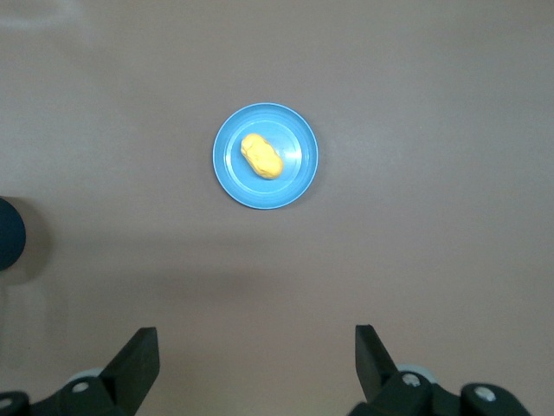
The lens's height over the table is 65.4 centimetres.
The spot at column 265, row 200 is 1.5 centimetres above the table.
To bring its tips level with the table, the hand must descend 49.6 centimetres.
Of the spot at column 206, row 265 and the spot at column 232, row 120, the spot at column 206, row 265 is lower.
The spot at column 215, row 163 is 2.3 centimetres above the table.
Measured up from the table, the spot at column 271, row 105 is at 1.9 centimetres.
